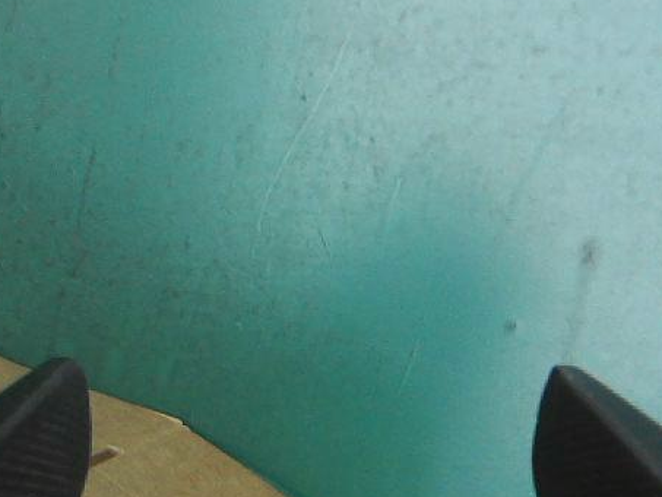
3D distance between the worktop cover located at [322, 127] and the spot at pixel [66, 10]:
114 millimetres
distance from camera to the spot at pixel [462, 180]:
266 millimetres
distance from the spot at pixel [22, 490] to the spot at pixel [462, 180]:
199 millimetres
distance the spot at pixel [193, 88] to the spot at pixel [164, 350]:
104 millimetres
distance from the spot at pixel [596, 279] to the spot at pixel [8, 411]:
214 millimetres
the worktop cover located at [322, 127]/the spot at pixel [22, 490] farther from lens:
the worktop cover located at [322, 127]
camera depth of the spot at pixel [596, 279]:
261 millimetres
